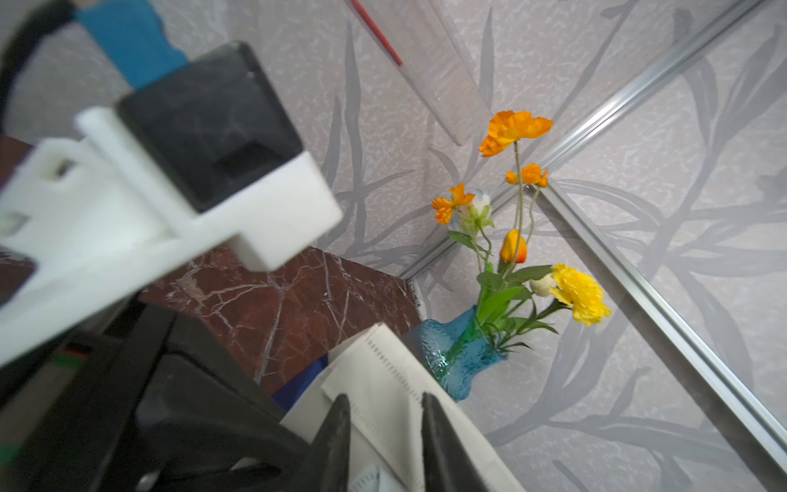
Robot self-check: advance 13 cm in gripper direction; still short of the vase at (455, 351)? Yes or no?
Yes
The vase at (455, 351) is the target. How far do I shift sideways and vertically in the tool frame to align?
Move 4.1 in to the right and 8.9 in down.
